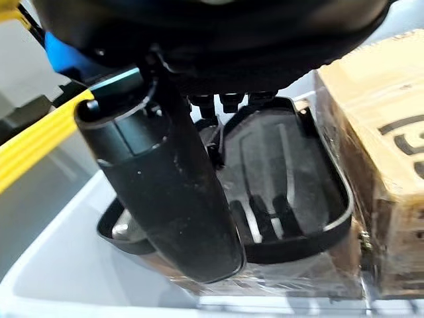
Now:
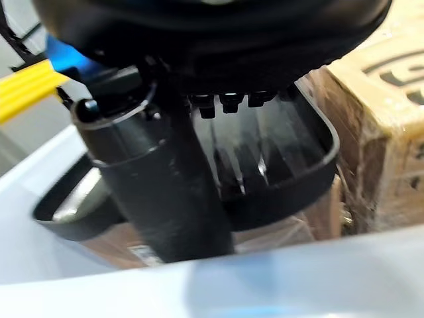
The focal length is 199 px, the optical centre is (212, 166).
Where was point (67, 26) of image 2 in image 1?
on the gripper
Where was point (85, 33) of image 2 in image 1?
on the gripper
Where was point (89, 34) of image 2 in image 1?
on the gripper
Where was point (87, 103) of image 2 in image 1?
on the gripper
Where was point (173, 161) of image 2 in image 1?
on the gripper
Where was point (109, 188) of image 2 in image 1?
on the gripper
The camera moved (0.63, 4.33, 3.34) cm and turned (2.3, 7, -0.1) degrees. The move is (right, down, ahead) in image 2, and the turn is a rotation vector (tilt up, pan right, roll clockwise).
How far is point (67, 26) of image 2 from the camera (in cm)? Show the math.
In image 1: it moves with the camera, so can't triangulate
Depth by eye ≈ 4.4 cm
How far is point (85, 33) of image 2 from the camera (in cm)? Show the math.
In image 1: it moves with the camera, so can't triangulate
Depth by eye ≈ 4.6 cm
